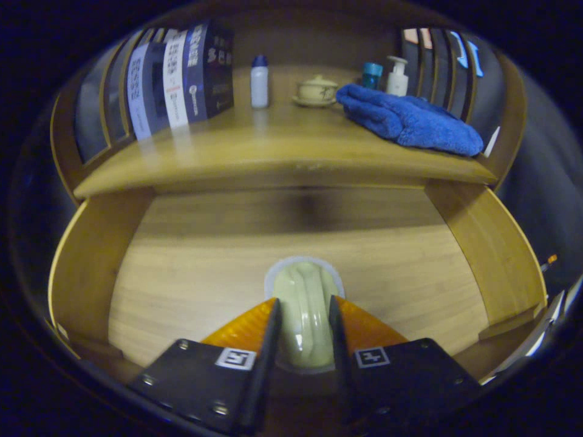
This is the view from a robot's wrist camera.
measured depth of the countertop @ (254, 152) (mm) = 159
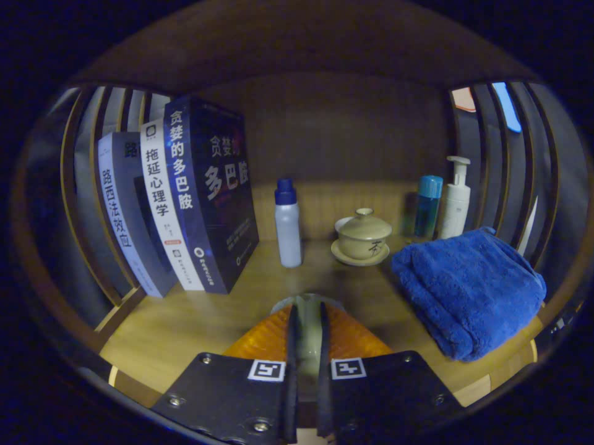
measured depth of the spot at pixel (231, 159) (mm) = 262
